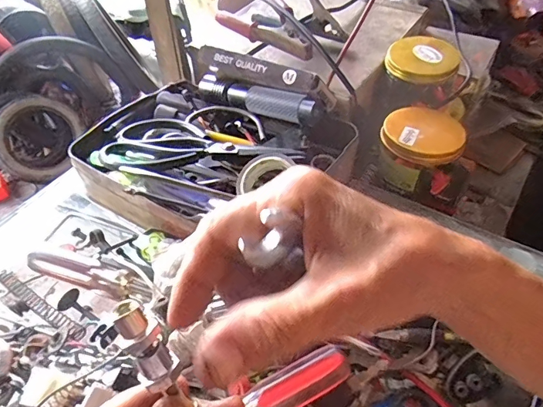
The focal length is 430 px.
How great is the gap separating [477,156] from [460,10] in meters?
0.273

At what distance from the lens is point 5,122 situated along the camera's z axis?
70.69 inches

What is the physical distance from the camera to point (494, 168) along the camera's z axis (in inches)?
26.28

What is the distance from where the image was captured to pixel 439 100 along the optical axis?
0.517m

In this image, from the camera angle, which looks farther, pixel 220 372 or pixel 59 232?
pixel 59 232

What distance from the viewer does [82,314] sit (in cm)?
36.6

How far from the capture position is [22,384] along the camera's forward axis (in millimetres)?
327

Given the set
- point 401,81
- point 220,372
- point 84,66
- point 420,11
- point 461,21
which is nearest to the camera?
point 220,372

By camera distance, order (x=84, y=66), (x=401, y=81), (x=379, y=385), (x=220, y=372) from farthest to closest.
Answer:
(x=84, y=66) > (x=401, y=81) > (x=379, y=385) > (x=220, y=372)

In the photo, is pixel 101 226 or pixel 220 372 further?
pixel 101 226

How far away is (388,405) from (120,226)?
29.5 cm

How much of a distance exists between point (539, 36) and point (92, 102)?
2057mm

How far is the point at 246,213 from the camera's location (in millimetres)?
178

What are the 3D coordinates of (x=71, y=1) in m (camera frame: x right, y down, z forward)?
(-0.934, -0.945, 2.022)

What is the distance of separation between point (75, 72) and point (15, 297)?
6.879 ft

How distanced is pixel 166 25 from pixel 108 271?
0.997 ft

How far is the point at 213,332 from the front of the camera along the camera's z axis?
0.147m

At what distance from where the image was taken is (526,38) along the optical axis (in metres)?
0.813

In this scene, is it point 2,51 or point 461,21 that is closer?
point 461,21

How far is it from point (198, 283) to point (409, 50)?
1.421ft

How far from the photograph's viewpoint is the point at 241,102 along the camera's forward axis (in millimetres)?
467

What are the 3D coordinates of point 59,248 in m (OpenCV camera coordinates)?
(-0.205, 0.044, 0.418)

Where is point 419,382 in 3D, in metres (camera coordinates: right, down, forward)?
(0.110, 0.133, 0.321)
